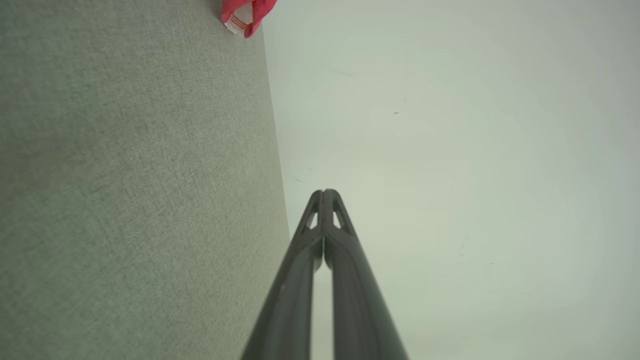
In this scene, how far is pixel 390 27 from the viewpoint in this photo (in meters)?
0.435

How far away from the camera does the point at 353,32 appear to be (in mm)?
441

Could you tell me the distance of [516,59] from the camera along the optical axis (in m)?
0.442

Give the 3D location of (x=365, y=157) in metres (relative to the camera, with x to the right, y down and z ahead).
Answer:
(0.094, -0.075, 0.521)

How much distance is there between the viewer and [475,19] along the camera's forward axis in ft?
1.382

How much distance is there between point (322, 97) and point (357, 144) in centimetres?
11.9

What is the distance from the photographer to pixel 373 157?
20.51 inches

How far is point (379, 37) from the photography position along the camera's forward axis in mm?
441

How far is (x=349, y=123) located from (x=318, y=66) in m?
0.125

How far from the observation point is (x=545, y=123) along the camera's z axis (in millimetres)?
476

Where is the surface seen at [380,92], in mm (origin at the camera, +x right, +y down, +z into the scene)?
(116, -197, 478)

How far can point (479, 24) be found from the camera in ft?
1.393

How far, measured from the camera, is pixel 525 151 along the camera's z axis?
500mm

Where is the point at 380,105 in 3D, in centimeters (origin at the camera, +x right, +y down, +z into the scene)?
(11.9, -17.3, 48.5)
